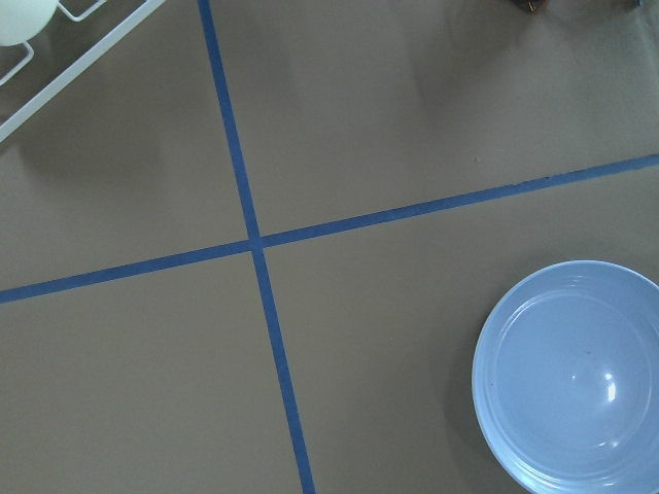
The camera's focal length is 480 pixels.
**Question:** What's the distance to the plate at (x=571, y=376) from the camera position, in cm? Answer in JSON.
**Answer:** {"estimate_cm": 41}

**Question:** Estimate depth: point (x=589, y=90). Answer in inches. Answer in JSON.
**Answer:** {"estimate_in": 17}

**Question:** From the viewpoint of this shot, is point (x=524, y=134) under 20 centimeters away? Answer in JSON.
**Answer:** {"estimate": false}

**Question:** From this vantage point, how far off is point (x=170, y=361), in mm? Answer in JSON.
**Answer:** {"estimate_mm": 385}

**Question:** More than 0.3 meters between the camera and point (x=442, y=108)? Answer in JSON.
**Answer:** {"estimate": true}

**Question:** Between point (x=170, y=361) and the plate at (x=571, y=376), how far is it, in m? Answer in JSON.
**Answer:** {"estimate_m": 0.33}

